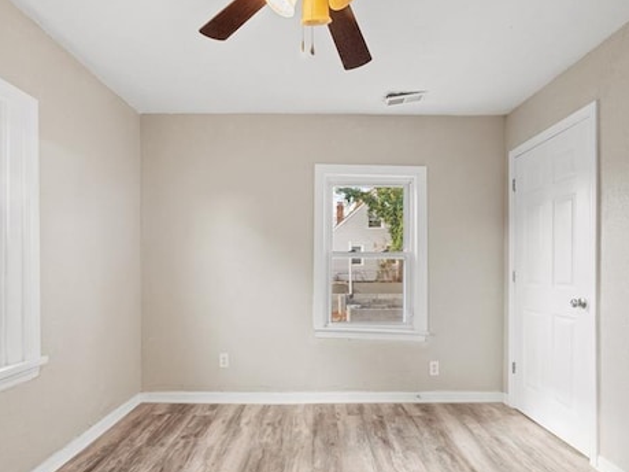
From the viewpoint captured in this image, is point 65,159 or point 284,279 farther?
point 284,279

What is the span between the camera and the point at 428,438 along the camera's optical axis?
9.27 feet

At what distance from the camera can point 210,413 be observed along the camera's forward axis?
3.27 m

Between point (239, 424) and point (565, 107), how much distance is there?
3186mm

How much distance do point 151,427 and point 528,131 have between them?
3.65 meters

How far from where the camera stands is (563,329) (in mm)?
2833

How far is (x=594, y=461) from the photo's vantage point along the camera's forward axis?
245 centimetres

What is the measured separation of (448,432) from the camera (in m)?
2.92

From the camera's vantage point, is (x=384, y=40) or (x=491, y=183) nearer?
(x=384, y=40)

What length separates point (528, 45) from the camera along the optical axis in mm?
2562

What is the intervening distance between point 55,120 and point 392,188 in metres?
2.63

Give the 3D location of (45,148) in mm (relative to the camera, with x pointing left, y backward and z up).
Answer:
(1522, -2352, 489)

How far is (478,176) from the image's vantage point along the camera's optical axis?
147 inches

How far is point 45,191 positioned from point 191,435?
1.84 metres

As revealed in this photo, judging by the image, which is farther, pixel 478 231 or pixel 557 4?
pixel 478 231

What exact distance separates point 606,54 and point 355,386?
2899 mm

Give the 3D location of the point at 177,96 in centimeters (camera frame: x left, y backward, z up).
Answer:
(107, -329, 108)

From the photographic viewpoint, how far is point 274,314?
11.8 ft

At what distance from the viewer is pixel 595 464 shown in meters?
2.44

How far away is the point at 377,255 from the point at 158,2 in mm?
2510

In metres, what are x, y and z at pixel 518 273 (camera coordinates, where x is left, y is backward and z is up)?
(-1.67, -3.45, -0.32)
